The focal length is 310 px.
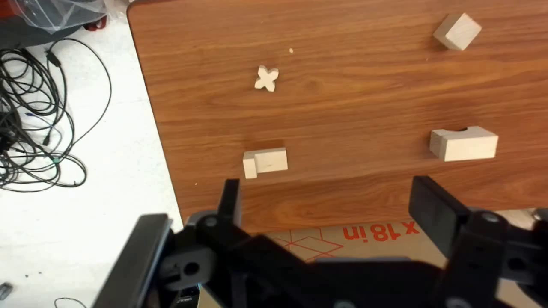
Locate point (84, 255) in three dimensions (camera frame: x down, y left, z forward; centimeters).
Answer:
(46.0, 87.6, 144.8)

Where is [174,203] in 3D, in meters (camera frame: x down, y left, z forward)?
(0.209, 0.433, 1.355)

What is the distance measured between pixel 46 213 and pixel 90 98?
0.584 metres

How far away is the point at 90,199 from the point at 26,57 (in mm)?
588

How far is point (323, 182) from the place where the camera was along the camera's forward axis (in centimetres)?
46.5

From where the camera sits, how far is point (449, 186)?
18.36 inches

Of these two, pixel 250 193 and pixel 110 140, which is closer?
pixel 250 193

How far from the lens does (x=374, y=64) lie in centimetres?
39.6

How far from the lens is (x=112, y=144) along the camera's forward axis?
1.251 m

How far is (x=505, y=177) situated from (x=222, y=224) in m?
0.497

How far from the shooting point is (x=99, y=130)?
4.025ft

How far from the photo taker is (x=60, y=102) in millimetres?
1177

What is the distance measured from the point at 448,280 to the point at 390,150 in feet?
1.256

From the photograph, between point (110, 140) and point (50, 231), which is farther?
point (50, 231)

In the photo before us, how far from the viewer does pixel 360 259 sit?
0.323 feet

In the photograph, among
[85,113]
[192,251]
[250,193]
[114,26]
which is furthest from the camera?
[85,113]

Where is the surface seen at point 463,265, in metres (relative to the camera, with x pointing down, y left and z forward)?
(0.031, -0.053, 0.088)

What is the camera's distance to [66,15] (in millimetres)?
844

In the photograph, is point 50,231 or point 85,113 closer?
point 85,113

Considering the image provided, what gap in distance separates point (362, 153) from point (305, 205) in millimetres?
117

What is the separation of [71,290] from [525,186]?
1.838 metres

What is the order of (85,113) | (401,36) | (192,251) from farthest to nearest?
(85,113) → (401,36) → (192,251)

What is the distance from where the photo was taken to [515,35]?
0.375 m
